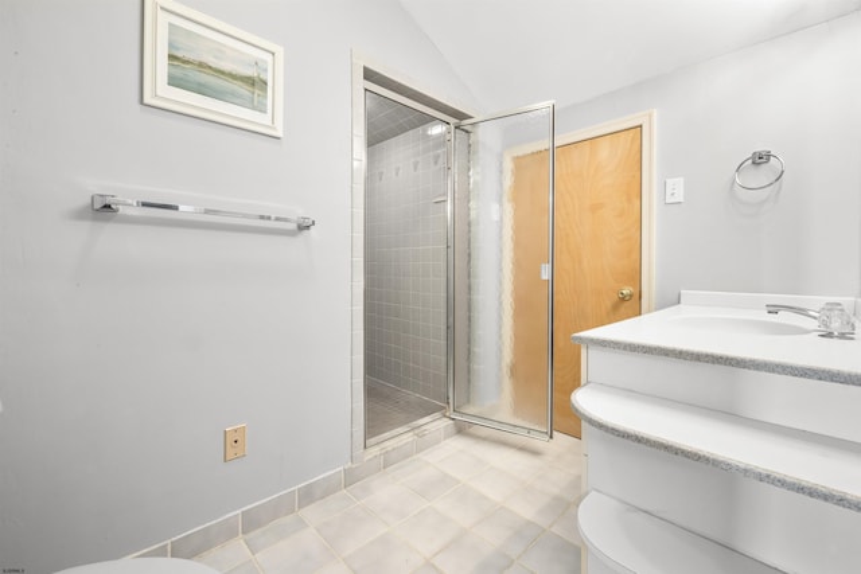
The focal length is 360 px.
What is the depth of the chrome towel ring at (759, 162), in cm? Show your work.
Endpoints: (734, 170), (785, 170)
True span: about 22.9 cm
Span in pixels = 785 - 734 = 51 px
Depth = focal length * true span / span in pixels = 360 * 22.9 / 51 = 161.6 cm
